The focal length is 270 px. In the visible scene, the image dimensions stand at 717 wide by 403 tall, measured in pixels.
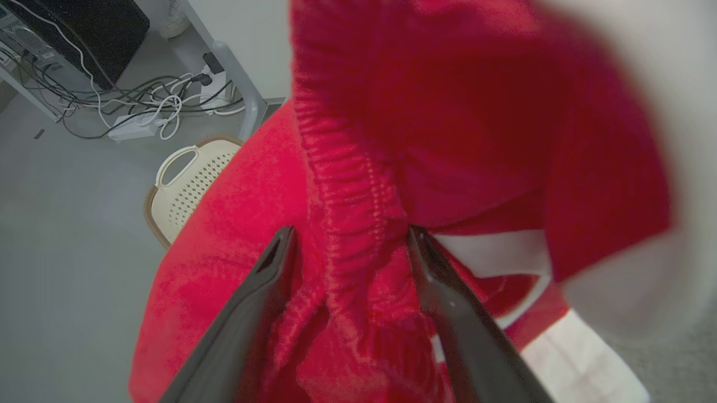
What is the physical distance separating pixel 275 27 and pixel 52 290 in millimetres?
938

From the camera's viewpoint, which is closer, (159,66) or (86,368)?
(86,368)

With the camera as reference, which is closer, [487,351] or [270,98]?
[487,351]

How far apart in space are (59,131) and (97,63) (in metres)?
0.44

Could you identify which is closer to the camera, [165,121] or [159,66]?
[165,121]

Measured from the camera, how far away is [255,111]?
0.77 metres

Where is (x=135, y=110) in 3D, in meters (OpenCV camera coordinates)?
(-0.884, -0.414, 1.052)

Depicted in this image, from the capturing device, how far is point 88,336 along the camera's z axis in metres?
0.69

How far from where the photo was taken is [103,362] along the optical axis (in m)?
0.63

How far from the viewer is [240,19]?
0.53m

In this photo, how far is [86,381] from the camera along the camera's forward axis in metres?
0.61

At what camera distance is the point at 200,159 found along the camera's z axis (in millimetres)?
661

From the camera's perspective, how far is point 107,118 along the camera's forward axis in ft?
3.57

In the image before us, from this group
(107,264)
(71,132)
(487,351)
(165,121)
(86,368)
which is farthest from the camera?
(71,132)

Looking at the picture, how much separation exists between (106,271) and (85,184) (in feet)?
1.52

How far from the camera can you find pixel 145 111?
1.03m

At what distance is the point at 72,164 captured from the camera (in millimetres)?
1067

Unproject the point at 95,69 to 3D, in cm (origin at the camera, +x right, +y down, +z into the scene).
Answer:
(-106.7, -59.3, 105.0)

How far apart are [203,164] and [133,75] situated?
3.281 ft

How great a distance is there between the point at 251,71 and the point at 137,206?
2.086 ft

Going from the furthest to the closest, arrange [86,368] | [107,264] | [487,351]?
[107,264]
[86,368]
[487,351]

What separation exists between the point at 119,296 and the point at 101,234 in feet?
1.08

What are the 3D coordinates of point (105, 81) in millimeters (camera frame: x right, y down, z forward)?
(-1070, -566, 1104)
